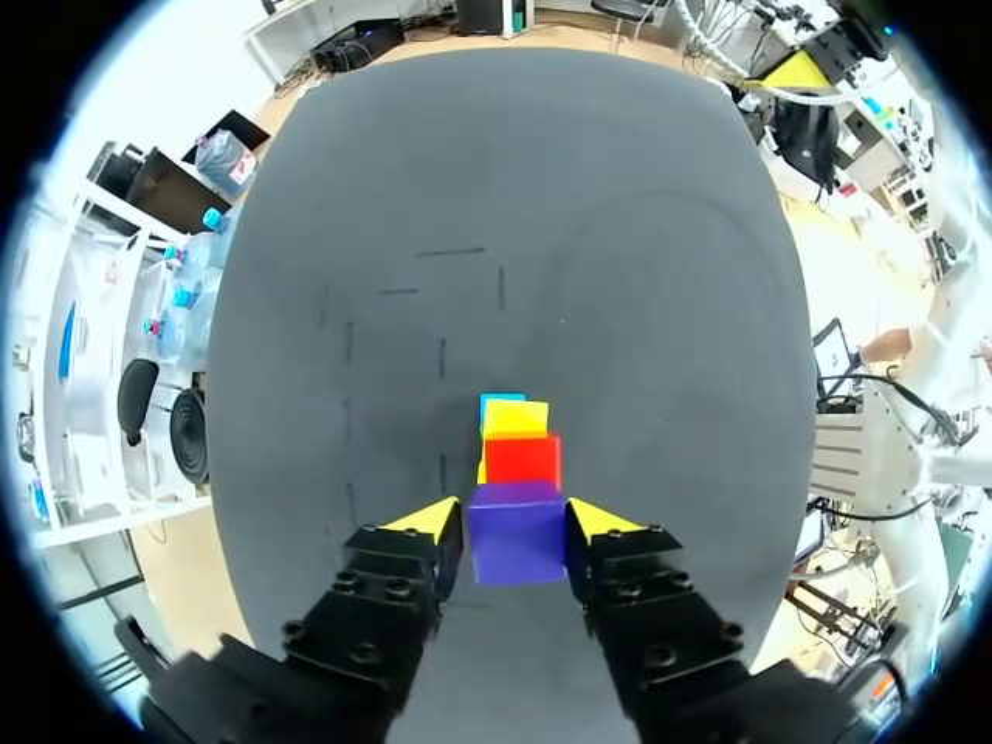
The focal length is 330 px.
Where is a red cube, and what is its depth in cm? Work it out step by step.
Position in the image: (523, 459)
Endpoints: (485, 465), (559, 461)
Size in pixels = sqrt((559 - 485)^2 + (465 - 461)^2) = 74 px
Real size: about 2.9 cm
Distance = focal length * real size / size in pixels = 330 * 2.9 / 74 = 12.9 cm
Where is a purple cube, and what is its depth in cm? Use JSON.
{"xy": [515, 535], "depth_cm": 9.4}
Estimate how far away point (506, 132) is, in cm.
26.8
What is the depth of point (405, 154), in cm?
26.9
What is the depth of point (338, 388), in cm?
24.9
